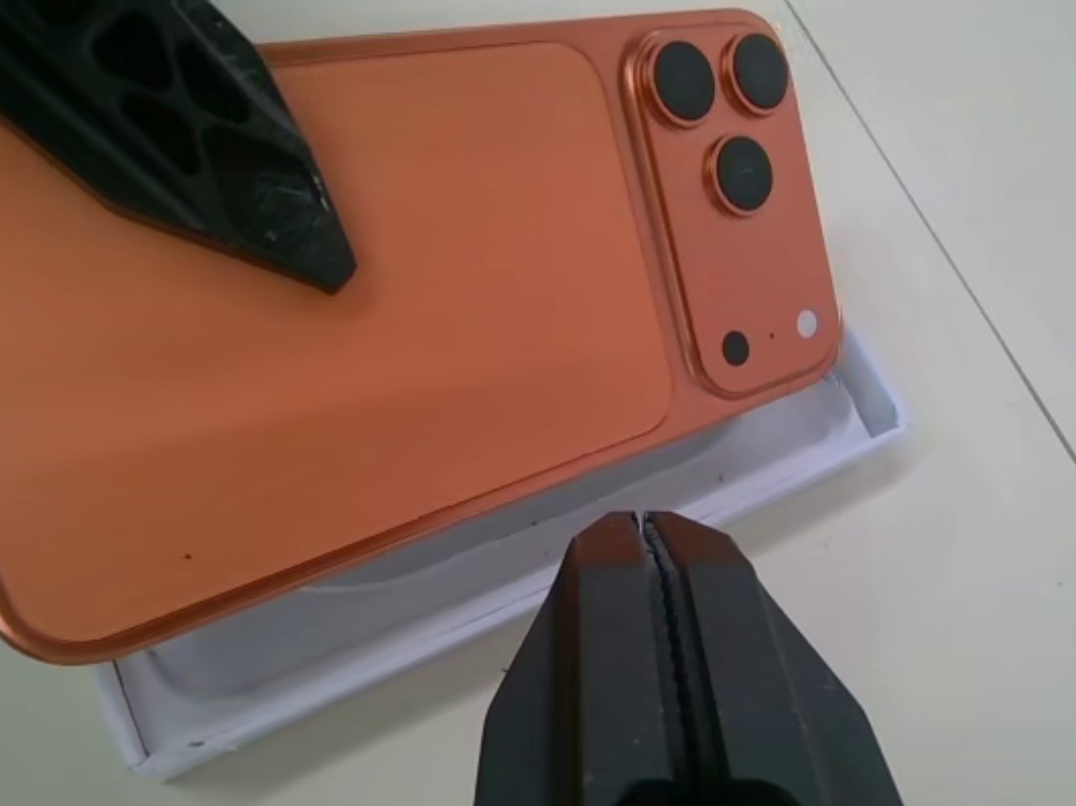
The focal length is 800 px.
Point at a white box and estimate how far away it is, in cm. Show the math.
Location: (518, 589)
Edge pixels: (112, 732), (888, 384)
Span in the image = sqrt((888 - 112)^2 + (732 - 384)^2) = 850 px
Physical span ≈ 20.5 cm
Depth = focal length * physical span / span in the image = 800 * 20.5 / 850 = 19.3 cm
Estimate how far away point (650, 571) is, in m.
0.08
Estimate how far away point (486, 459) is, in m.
0.14
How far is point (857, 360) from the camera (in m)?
0.22
